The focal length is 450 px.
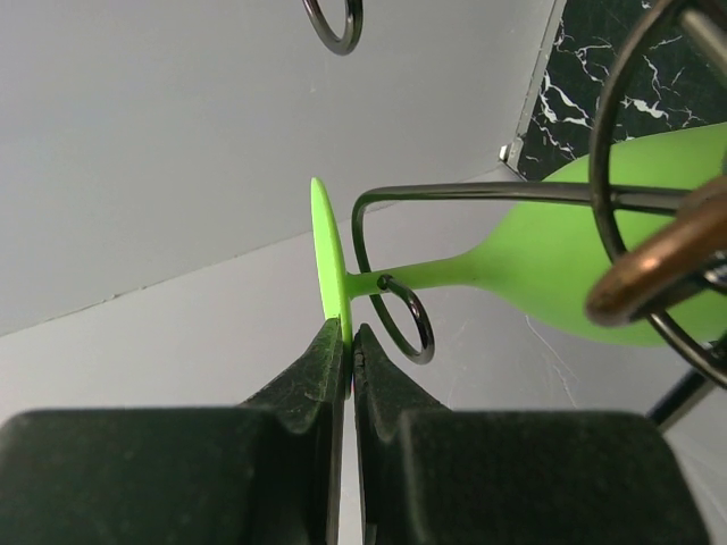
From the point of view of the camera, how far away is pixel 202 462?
0.102 feet

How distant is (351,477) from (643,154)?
0.33m

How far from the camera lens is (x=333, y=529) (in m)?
0.08

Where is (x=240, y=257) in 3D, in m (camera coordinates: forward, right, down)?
(0.535, -0.138, -0.022)

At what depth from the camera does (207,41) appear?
36.8 centimetres

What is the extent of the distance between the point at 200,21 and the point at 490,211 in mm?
392

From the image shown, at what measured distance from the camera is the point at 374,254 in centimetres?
53.3

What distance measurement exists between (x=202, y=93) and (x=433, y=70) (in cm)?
23.7

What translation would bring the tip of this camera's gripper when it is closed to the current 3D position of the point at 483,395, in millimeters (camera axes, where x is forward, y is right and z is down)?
(271, 123, 95)

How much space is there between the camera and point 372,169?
1.753ft

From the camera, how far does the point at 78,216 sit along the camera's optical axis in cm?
42.2

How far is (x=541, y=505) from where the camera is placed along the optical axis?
29 millimetres

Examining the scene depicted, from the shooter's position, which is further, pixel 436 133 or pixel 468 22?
pixel 436 133

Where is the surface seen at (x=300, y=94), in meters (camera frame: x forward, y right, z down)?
(0.433, -0.053, -0.176)

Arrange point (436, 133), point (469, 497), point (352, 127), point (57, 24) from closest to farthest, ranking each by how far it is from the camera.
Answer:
1. point (469, 497)
2. point (57, 24)
3. point (352, 127)
4. point (436, 133)

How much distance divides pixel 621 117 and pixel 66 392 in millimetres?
593

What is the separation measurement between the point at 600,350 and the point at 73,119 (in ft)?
1.74

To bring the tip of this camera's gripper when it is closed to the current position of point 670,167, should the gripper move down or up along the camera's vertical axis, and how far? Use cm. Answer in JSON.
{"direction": "up", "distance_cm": 5.3}

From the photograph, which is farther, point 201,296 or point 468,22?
point 201,296

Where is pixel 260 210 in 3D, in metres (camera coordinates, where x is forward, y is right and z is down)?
(0.508, -0.108, -0.074)

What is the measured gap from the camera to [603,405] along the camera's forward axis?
411mm

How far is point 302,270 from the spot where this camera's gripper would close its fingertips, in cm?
37.6

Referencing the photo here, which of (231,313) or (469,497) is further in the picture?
(231,313)

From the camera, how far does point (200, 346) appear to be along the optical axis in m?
0.46

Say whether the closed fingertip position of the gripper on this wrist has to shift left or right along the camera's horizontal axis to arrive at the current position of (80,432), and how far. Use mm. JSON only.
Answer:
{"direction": "left", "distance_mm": 19}

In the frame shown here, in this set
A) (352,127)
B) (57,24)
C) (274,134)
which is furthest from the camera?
(352,127)

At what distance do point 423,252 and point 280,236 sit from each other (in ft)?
0.57
